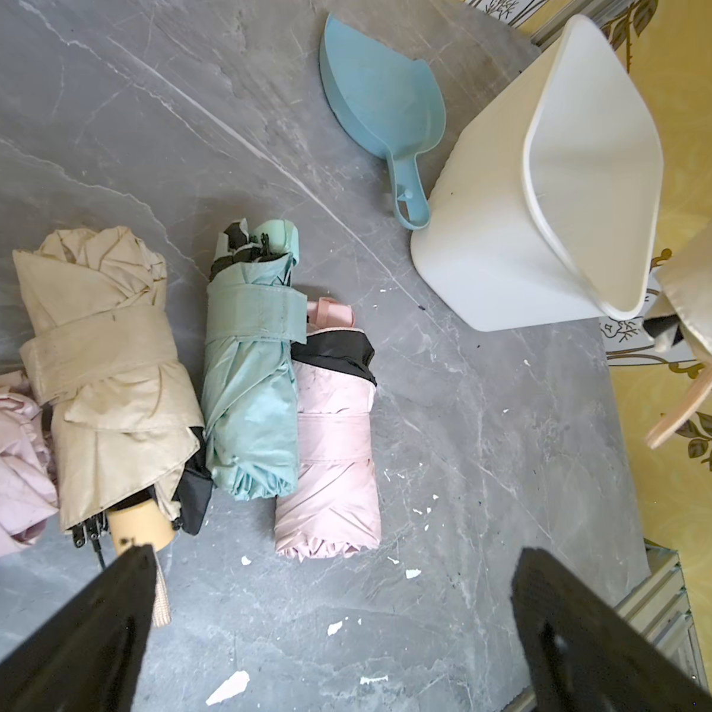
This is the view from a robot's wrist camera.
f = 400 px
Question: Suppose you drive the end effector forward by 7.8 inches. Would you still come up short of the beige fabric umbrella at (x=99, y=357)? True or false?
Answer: false

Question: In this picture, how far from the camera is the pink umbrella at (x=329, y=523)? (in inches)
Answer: 9.7 inches

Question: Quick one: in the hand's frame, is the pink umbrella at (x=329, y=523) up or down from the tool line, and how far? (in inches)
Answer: down 4.5 inches

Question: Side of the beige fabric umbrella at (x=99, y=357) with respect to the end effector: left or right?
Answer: left

